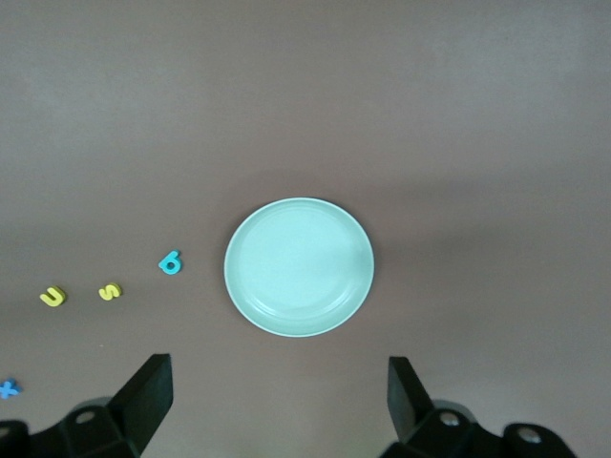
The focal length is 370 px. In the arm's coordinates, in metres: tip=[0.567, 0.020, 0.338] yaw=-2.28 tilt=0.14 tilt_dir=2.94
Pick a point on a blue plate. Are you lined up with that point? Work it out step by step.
Blue plate: at (300, 255)
Spot straight below the gripper: (279, 216)
Error right in the picture ≈ 0.027 m
Error up in the picture ≈ -0.056 m
Picture right, in the arm's axes = (cos(yaw), sin(yaw)) = (cos(-2.28), sin(-2.28)) = (-0.651, -0.759)
Picture up, in the arm's axes = (-sin(yaw), cos(yaw)) = (0.759, -0.651)
Move = error right × picture right + error up × picture up = 0.027 × (-0.651, -0.759) + (-0.056) × (0.759, -0.651) = (-0.060, 0.016) m
Target = tip + move = (0.567, 0.020) + (-0.060, 0.016) = (0.507, 0.036) m
Distance to move = √((-0.060)² + 0.016²) = 0.062 m
Lined up (within 0.02 m)? 0.062 ≥ 0.02, so no
